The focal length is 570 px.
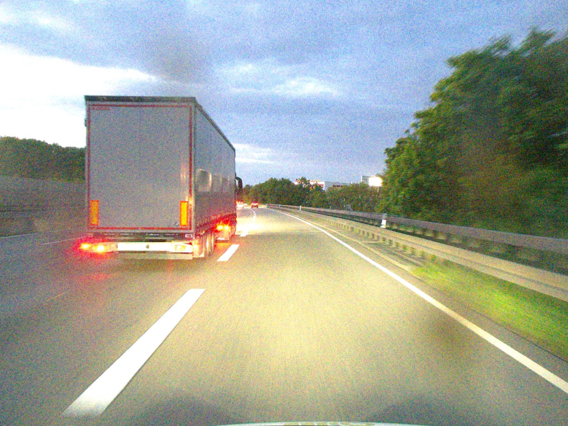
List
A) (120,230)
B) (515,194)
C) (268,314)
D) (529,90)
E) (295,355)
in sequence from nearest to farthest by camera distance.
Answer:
1. (295,355)
2. (268,314)
3. (120,230)
4. (515,194)
5. (529,90)

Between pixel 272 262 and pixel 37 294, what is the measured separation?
276 inches

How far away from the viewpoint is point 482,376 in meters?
5.35

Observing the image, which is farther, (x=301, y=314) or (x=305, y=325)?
(x=301, y=314)

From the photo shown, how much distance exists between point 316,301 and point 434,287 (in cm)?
293

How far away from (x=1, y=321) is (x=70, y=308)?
1164 millimetres

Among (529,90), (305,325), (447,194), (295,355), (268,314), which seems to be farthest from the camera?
(447,194)

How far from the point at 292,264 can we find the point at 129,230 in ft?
15.8

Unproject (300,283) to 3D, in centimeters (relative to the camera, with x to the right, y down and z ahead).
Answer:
(33, 135, 1159)

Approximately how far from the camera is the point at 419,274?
1317 cm

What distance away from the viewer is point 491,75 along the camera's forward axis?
2210cm

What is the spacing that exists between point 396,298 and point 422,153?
24168 millimetres

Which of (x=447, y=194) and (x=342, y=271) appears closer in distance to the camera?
(x=342, y=271)

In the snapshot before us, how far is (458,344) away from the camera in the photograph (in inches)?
256

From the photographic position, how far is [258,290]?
34.6 feet

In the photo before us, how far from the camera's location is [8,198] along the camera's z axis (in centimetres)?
8025

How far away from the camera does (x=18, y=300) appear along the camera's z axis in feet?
31.3

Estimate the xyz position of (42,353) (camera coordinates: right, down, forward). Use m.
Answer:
(-2.54, 1.41, 6.09)

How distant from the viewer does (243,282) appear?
465 inches

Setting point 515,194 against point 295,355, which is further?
point 515,194

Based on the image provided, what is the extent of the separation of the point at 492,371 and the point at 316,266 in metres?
9.43

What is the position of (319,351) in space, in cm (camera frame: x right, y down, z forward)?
(38, 141, 614)

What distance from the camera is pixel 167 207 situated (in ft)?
39.7
